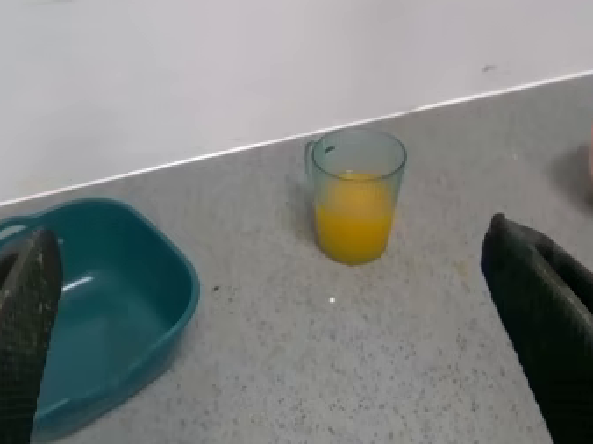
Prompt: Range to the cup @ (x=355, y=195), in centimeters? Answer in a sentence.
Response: The depth of the cup @ (x=355, y=195) is 49.4 cm.

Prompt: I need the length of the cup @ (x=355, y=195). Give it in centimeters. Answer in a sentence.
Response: From one end to the other, the cup @ (x=355, y=195) is roughly 12.9 cm.

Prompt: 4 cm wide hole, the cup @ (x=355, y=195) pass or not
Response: No

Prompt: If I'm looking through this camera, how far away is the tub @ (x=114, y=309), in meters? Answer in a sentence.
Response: The estimated depth of the tub @ (x=114, y=309) from the camera is 0.546 m.

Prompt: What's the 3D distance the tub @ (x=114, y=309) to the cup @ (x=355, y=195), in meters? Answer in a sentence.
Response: From the tub @ (x=114, y=309) to the cup @ (x=355, y=195) it is 0.249 m.

